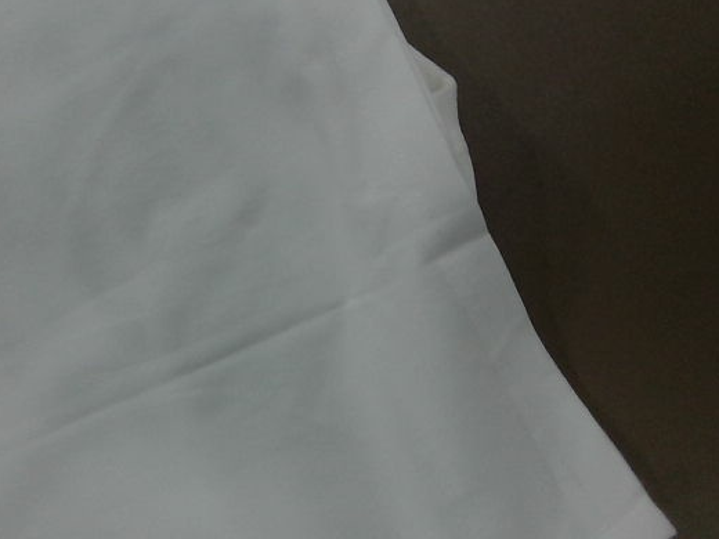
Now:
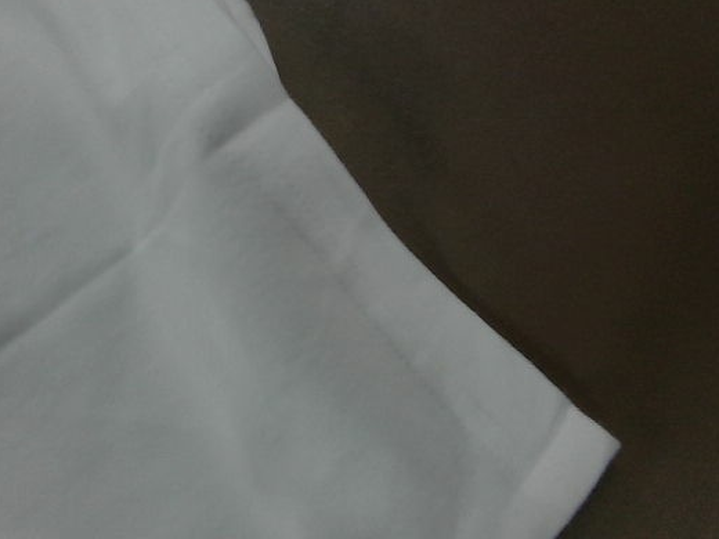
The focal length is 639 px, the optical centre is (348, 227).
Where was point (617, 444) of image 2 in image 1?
[673, 531]
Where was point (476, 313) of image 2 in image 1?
[588, 410]
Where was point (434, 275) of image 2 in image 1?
[563, 375]
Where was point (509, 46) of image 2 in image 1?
[659, 217]
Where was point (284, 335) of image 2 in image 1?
[444, 393]
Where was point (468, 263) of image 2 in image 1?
[590, 372]
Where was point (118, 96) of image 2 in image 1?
[360, 196]
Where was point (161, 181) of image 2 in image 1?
[379, 265]
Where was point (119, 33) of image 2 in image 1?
[370, 151]
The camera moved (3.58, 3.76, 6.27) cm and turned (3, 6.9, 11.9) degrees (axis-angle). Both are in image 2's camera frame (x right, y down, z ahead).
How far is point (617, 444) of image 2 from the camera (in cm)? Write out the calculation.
Same point in image 1: (673, 531)
Lens distortion: small
Without the rotation = (673, 531) rotated by (-3, -6.9, -11.9) degrees = (644, 490)
Parallax in y = 490 − 444 = 46 px
Pixels from centre = 490 − 227 = 263 px
Depth = (focal length × move down − pixels from centre × move ahead) / parallax = (639 × 3.76 − 263 × 6.27) / 46 = (2402.64 − 1649.01) / 46 = 753.63 / 46 = 16.4 cm
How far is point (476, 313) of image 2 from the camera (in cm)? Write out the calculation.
Same point in image 1: (588, 410)
Lens distortion: small
Without the rotation = (588, 410) rotated by (-3, -6.9, -11.9) degrees = (541, 394)
Parallax in y = 394 − 313 = 81 px
Pixels from centre = 394 − 227 = 167 px
Depth = (focal length × move down − pixels from centre × move ahead) / parallax = (639 × 3.76 − 167 × 6.27) / 81 = (2402.64 − 1047.09) / 81 = 1355.55 / 81 = 16.7 cm
